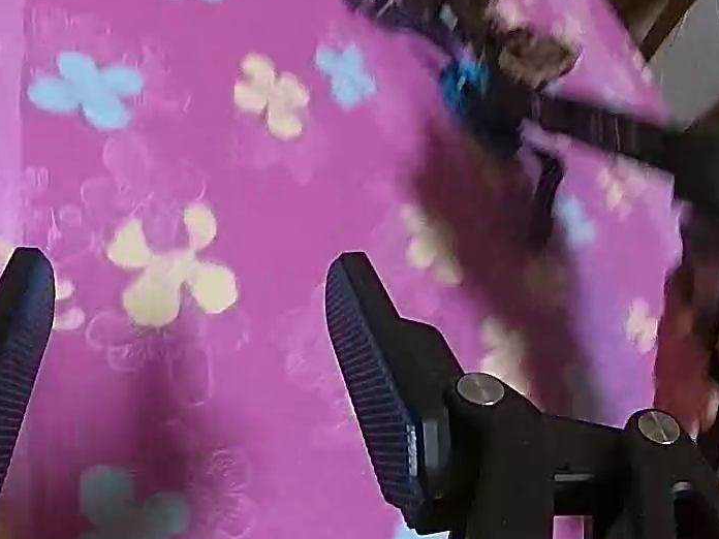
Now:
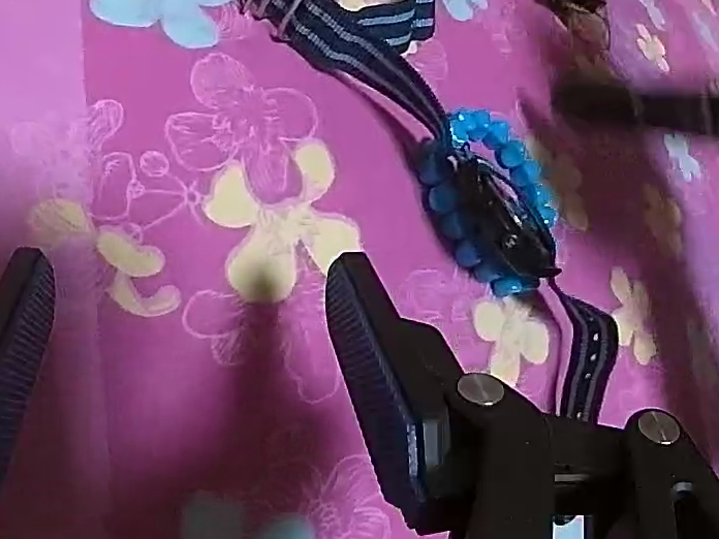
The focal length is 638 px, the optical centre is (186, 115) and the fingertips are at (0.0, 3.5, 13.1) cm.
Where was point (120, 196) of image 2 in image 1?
[42, 239]
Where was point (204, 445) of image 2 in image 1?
[103, 432]
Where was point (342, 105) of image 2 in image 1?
[229, 176]
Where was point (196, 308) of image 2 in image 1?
[97, 326]
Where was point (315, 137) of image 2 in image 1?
[202, 201]
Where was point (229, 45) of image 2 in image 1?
[137, 127]
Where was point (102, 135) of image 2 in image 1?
[31, 193]
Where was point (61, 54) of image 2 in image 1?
[3, 130]
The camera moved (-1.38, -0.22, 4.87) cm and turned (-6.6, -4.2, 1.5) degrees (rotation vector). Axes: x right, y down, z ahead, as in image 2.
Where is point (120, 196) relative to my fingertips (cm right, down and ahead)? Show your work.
Same point in image 1: (42, 239)
Lens distortion: too large to triangulate
Depth by eye ≈ 14.9 cm
Right of the camera = (x - centre x) × depth / focal length = (120 - 186) × 14.9 / 638 = -1.5 cm
Down from the camera = (y - centre y) × depth / focal length = (196 - 115) × 14.9 / 638 = 1.9 cm
Offset = (right, down, depth) - fingertips = (-1.5, 1.9, 14.9) - (0.0, 3.5, 13.1) = (-1.5, -1.6, 1.8) cm
Between the fingers? no
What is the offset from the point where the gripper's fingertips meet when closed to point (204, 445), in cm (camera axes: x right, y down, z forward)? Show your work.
Same point in image 1: (103, 432)
Lens distortion: large, but it has little effect on this depth
Corrected for the turn = (103, 432) rotated by (6.6, 4.2, -1.5) degrees = (160, 345)
Shift in y = 345 - 445 = -100 px
Pixels from centre = 345 - 115 = 230 px
Depth = (focal length × move down - pixels from centre × move ahead) / shift = (638 × (-0.22) - 230 × 4.87) / (-100) = (-140.36 - 1120.1) / (-100) = -1260.46 / (-100) = 12.6 cm
Right of the camera ≈ 0.4 cm
Down from the camera ≈ 7.2 cm
Offset = (right, down, depth) - fingertips = (0.4, 7.2, 12.6) - (0.0, 3.5, 13.1) = (0.4, 3.7, -0.5) cm
Between the fingers? no
